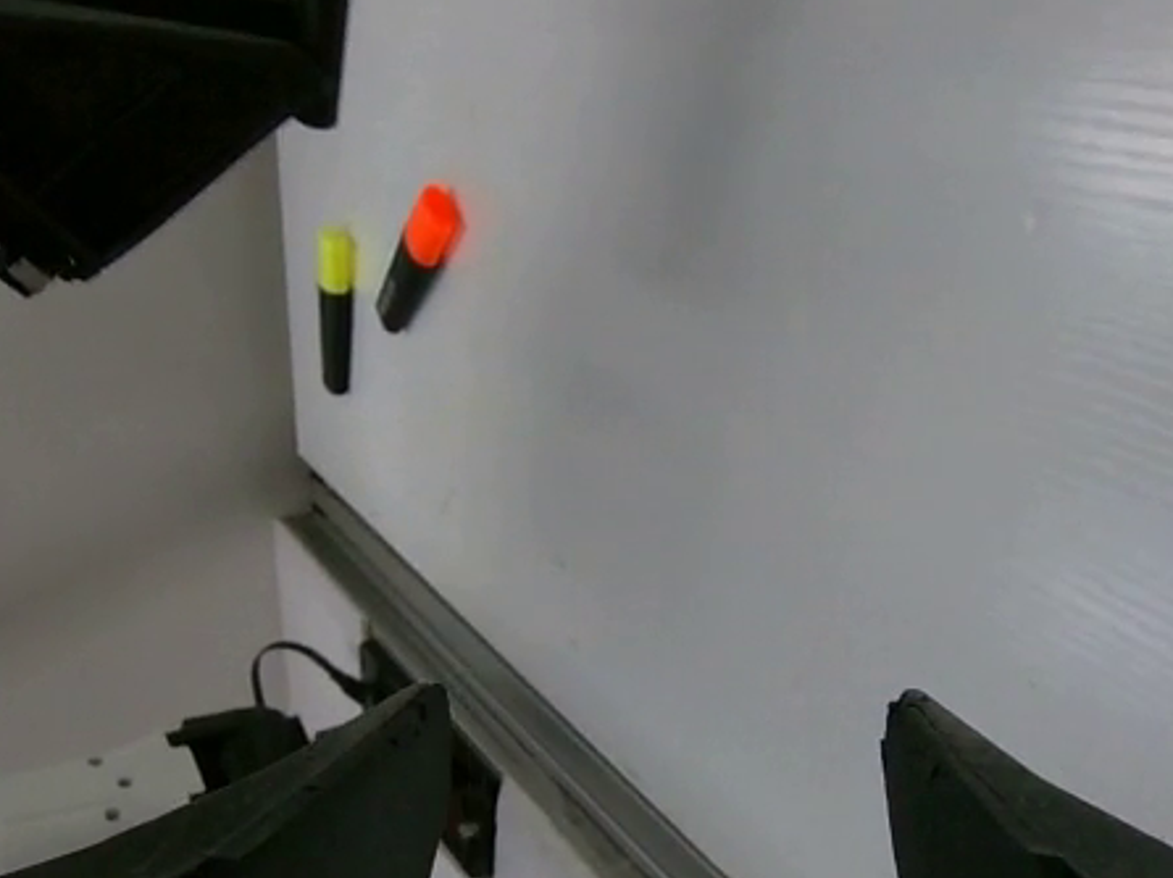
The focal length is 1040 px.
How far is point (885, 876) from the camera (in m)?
0.352
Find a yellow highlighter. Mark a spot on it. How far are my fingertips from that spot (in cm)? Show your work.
Where the fingertips would meet: at (663, 708), depth ~ 14.9 cm
Yellow highlighter: at (332, 240), depth ~ 61.4 cm
Forward = object depth - fingertip depth = 61.4 - 14.9 = 46.5 cm
Right of the fingertips ~ -21.6 cm
Down from the fingertips ~ -22.0 cm
Straight-line distance = sqrt(forward**2 + right**2 + down**2) = sqrt(46.5**2 + (-21.6)**2 + (-22.0)**2) = 55.8 cm
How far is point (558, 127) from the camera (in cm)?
41.8
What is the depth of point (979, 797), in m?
0.099
